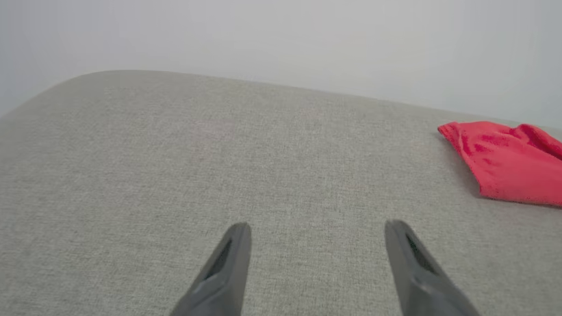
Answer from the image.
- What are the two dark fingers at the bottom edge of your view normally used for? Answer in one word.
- Gripping
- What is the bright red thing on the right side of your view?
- It is a piece of red cloth, possibly a garment.
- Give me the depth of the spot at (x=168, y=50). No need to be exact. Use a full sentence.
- The image puts the spot at (x=168, y=50) at a depth of 59 cm.
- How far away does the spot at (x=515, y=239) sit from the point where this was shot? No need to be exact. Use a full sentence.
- Relative to the camera, the spot at (x=515, y=239) sits at a depth of 22 cm.
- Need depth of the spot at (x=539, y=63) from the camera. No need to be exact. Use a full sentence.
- The spot at (x=539, y=63) lies at roughly 53 cm from the camera.
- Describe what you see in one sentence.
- A crumpled red cloth lies on a plain grey textured surface in front of a pale wall, with two dark gripper fingers at the bottom of the view.
